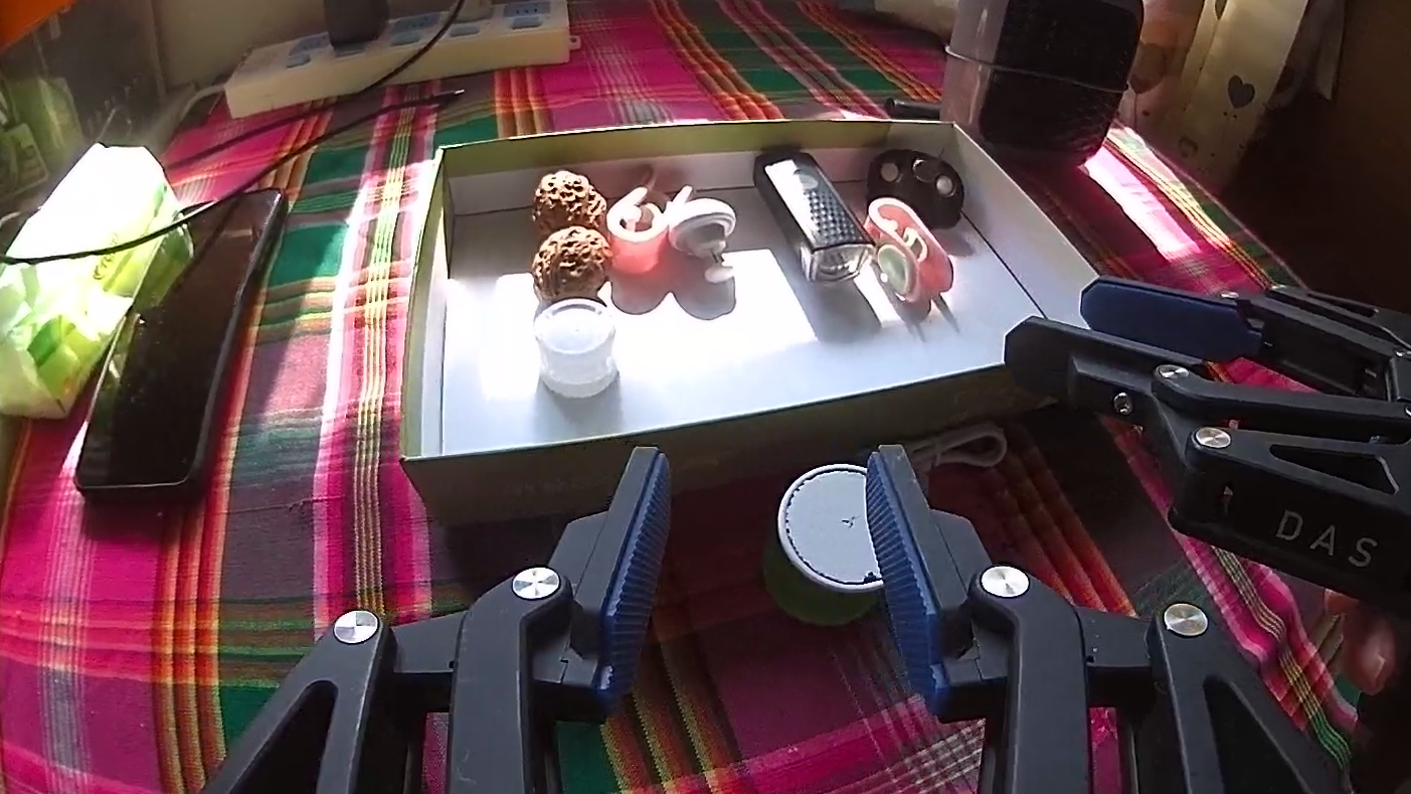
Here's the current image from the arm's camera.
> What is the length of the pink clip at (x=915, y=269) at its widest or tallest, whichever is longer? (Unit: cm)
roughly 4.6 centimetres
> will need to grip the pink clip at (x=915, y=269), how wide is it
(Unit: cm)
roughly 2.8 centimetres
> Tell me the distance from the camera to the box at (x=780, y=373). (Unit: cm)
roughly 20.9 centimetres
